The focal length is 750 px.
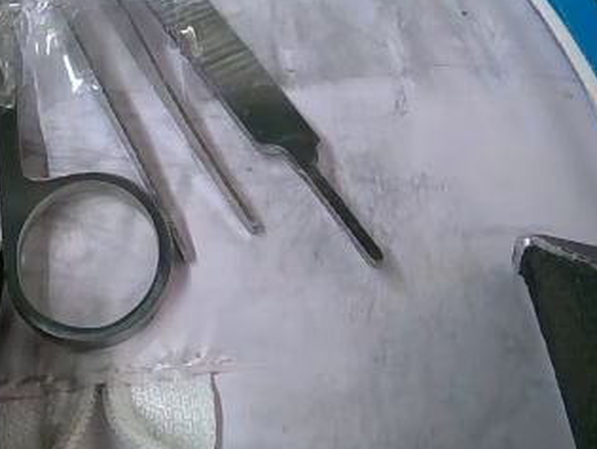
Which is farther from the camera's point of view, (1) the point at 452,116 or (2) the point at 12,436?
(1) the point at 452,116

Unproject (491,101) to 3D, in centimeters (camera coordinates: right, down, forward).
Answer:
(2.7, -1.7, 11.0)

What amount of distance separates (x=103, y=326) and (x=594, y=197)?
6.5 cm

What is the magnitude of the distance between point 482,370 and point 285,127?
41 millimetres

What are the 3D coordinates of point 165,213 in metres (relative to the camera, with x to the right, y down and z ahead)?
(-0.017, -0.001, 0.095)

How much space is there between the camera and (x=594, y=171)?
0.344 ft

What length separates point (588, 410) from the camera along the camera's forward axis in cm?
8.8

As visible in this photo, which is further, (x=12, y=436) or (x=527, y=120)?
(x=527, y=120)

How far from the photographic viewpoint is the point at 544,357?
0.090 meters

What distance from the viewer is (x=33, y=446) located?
78mm

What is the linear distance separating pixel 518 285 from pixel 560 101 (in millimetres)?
31

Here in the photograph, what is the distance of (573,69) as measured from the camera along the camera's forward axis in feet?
0.376

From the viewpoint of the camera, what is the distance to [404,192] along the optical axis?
101 mm

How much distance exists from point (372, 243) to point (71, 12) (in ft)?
0.195

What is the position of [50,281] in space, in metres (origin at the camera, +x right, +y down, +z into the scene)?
(-0.031, 0.007, 0.089)

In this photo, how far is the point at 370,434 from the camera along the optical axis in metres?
0.083

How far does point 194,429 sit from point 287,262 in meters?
0.024

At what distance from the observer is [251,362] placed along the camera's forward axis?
86mm

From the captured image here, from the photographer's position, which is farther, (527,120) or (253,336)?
(527,120)

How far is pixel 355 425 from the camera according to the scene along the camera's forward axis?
0.083 metres

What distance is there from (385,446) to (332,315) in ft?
0.053
